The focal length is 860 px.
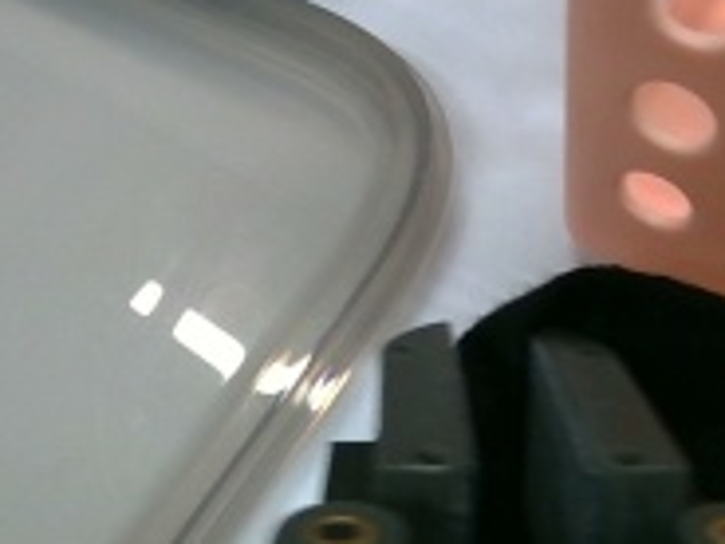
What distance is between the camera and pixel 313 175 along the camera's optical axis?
13.7cm

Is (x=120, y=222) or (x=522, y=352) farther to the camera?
(x=120, y=222)

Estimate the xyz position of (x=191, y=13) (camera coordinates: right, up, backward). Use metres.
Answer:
(-0.031, 0.046, -0.160)

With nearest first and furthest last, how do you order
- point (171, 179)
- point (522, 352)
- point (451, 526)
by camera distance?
1. point (451, 526)
2. point (522, 352)
3. point (171, 179)

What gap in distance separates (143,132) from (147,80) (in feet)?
0.037

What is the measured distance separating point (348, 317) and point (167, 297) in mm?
28

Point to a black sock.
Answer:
[648, 360]

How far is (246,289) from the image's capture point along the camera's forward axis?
128 mm

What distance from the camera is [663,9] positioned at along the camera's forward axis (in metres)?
0.078

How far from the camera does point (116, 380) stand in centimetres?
12.4

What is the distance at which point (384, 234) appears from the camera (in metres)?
0.129

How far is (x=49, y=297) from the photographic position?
13.4 cm

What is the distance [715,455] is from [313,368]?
0.055 meters

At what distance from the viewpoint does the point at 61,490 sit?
0.382 feet

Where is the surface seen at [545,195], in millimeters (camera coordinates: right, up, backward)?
(28, 12, -131)

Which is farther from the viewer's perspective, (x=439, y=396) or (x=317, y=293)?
(x=317, y=293)

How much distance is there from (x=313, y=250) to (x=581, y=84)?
5.1 cm

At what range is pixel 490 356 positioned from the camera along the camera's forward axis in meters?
0.095
